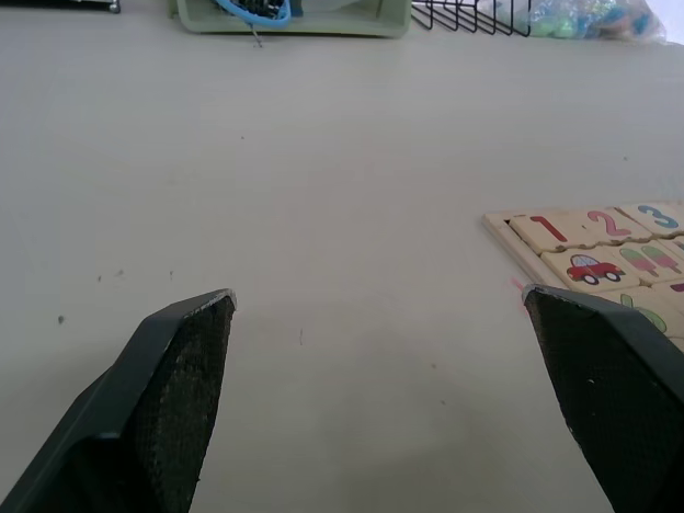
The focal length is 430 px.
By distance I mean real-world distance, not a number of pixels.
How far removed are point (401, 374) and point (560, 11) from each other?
2.287 feet

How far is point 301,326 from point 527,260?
11.0cm

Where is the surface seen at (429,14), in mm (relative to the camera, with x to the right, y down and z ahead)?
(130, -359, 637)

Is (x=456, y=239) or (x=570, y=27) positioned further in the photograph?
(x=570, y=27)

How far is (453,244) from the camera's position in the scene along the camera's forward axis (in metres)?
0.20

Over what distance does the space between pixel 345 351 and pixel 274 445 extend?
40 mm

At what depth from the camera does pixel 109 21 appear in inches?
16.02

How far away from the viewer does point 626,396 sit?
0.219ft

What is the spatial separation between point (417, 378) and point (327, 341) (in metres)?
0.03

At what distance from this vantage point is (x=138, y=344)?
67 millimetres

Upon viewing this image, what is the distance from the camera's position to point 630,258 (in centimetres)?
20.4

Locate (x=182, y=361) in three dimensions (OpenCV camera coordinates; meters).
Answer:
(-0.026, 0.017, 0.071)

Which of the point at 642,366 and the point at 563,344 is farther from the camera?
the point at 563,344

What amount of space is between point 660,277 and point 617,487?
161 mm

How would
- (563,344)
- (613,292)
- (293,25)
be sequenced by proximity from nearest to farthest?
(563,344) < (613,292) < (293,25)

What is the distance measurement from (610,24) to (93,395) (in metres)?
0.83

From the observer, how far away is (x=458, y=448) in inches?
4.72

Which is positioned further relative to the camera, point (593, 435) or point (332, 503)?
point (332, 503)

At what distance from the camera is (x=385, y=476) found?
0.11m

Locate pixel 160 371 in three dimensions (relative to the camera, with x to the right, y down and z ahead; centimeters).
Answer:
(-2.6, 1.7, 6.3)

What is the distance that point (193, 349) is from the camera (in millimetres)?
76

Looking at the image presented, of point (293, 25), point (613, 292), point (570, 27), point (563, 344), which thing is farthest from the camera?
point (570, 27)

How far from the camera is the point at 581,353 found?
0.08 metres
